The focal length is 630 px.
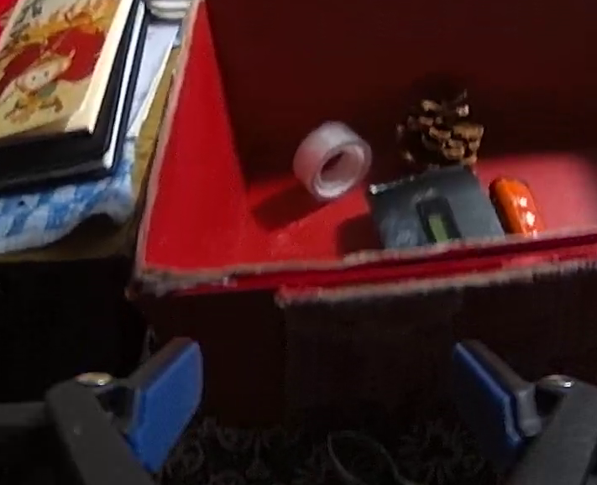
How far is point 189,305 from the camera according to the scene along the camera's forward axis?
7.81 inches

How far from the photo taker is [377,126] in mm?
365

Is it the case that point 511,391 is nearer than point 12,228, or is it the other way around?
point 511,391

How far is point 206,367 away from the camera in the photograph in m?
0.237

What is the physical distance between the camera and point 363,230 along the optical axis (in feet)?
1.135

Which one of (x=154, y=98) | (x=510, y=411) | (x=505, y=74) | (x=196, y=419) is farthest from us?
(x=154, y=98)

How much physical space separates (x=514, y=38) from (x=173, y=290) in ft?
0.788

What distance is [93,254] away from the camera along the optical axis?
1.289 ft

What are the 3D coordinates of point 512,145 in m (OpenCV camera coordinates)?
(0.131, -0.059, 0.366)

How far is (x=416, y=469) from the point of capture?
0.269 m

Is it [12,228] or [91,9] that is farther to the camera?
[91,9]

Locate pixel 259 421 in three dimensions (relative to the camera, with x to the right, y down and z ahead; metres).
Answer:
(-0.019, 0.084, 0.283)

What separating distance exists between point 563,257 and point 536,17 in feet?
0.622

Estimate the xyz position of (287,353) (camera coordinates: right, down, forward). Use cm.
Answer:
(-0.4, 4.0, 22.2)

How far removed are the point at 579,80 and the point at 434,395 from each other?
21.1 centimetres

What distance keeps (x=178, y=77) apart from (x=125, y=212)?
6.40 inches

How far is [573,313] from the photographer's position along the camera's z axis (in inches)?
8.00

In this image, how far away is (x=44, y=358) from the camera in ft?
2.327

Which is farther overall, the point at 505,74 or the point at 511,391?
the point at 505,74

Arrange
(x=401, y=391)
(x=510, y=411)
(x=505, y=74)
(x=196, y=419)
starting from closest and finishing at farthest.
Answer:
(x=510, y=411) → (x=401, y=391) → (x=196, y=419) → (x=505, y=74)

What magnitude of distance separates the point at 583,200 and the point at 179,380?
0.938 feet

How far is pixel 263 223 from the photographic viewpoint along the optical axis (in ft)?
1.182

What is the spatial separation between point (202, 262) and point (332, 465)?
11.0cm
